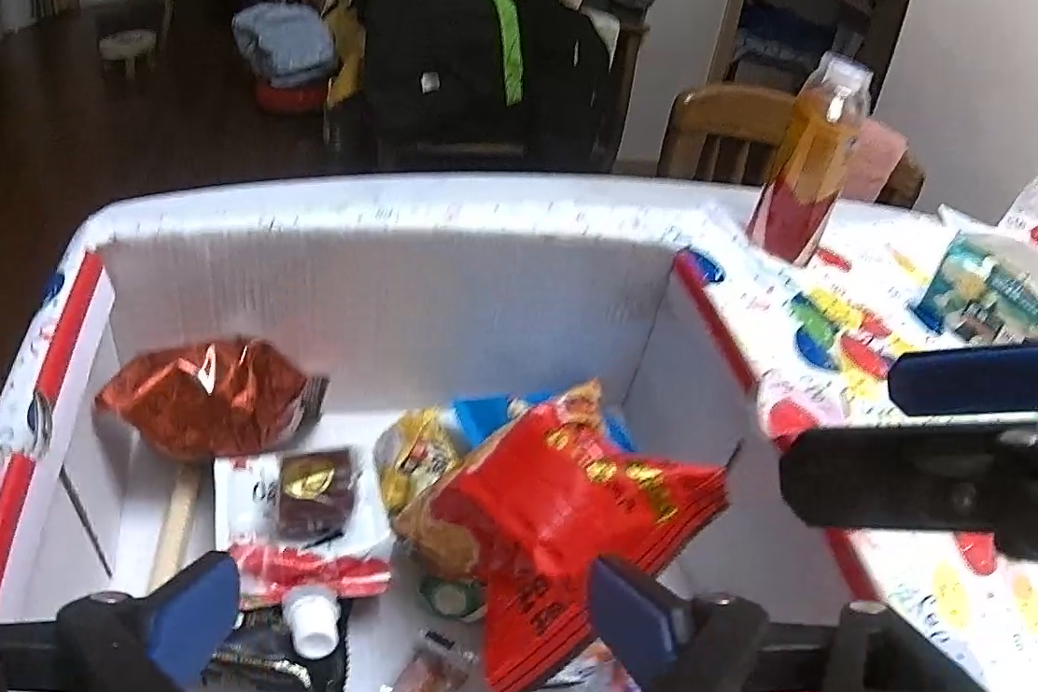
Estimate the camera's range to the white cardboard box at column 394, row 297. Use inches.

12.7 in

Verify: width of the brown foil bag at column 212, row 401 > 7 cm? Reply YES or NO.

NO

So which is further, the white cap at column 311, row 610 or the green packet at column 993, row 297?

the green packet

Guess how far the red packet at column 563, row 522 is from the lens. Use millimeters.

211 mm

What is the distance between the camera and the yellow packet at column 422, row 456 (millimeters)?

304 mm

